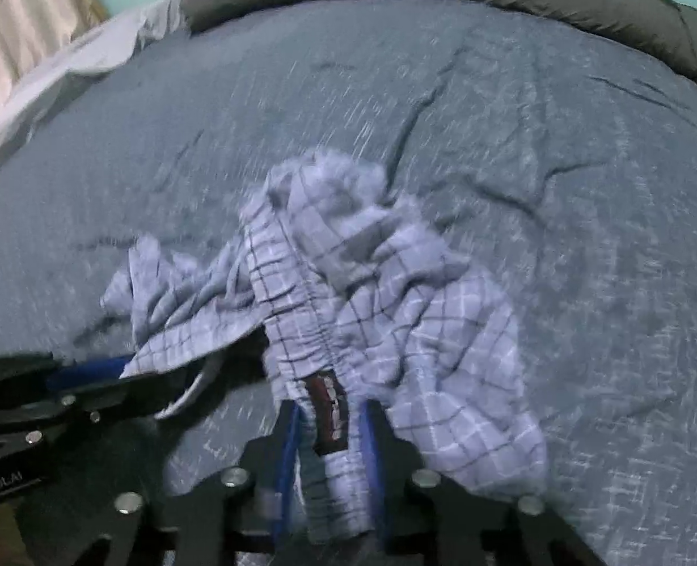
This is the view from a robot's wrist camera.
Distance of the spot at 398,548 relative to the dark label at 328,413 in centimetres? 5.8 cm
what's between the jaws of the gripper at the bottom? the elastic waistband of a checked garment
Depth estimate for the dark label at 328,413, please. Give it in centimetres. 11.0 cm
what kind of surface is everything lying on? a wrinkled grey sheet, like on a bed
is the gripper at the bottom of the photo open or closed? partly open
In this image, is the shorts at 386,296 over 5.2 cm away from the camera? Answer yes or no. Yes
The shorts at 386,296 are how far from the spot at 295,365 in centimetres? 3.9 cm
